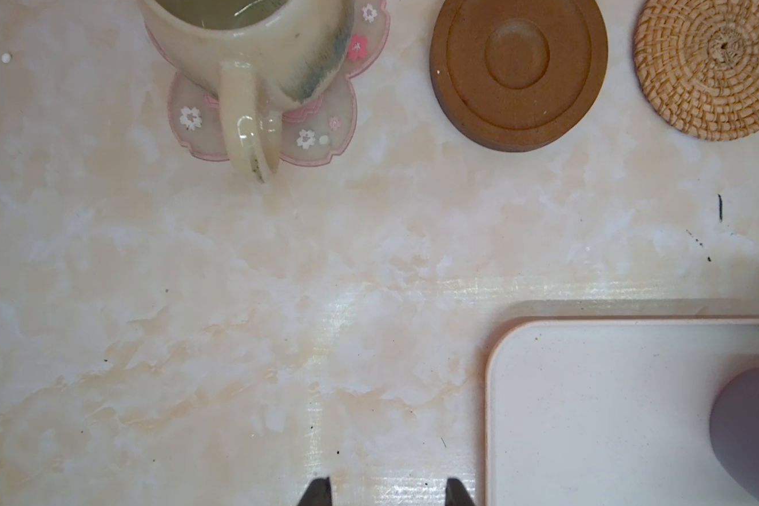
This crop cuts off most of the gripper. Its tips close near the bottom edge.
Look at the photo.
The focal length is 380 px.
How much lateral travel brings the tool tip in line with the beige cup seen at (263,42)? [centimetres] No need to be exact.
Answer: Roughly 5 centimetres to the left.
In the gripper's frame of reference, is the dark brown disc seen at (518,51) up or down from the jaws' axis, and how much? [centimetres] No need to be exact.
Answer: In the gripper's own frame, the vertical correction needed to align with the dark brown disc seen at (518,51) is 10 centimetres up.
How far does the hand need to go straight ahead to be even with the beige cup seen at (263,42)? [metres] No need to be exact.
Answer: 0.13 metres or so.
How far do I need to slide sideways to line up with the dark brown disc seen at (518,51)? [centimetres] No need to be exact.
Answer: For the dark brown disc seen at (518,51): 9 centimetres to the right.
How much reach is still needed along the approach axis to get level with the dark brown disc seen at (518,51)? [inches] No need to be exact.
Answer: It's 8 inches.
